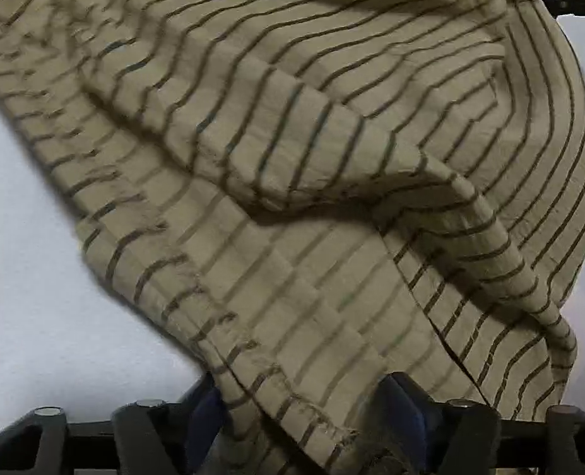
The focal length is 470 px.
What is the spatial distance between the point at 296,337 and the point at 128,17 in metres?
0.140

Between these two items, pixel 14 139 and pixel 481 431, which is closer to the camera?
pixel 481 431

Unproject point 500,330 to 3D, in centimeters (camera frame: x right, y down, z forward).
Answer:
(8.7, 3.8, 17.8)

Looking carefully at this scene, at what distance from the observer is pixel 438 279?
0.180 metres

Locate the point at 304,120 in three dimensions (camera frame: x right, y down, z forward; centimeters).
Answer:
(0.4, -4.1, 15.9)

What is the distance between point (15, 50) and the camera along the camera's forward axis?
0.503 feet

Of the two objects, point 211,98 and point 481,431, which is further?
point 211,98

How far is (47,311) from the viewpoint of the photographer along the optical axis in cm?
14.2

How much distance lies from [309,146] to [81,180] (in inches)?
3.11

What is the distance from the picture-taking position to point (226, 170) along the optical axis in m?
0.155

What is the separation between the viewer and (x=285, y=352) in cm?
14.4

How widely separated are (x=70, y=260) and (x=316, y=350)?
0.090m

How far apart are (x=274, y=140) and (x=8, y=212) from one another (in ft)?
0.327

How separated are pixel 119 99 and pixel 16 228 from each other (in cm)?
5.8

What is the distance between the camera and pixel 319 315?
0.488ft

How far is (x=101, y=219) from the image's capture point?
0.143m

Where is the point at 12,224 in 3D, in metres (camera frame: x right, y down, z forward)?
(-0.100, -0.006, 0.144)

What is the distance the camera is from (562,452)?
0.068 metres

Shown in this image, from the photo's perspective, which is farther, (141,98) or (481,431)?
(141,98)

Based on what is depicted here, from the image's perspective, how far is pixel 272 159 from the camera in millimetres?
159

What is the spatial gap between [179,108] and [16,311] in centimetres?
9.0
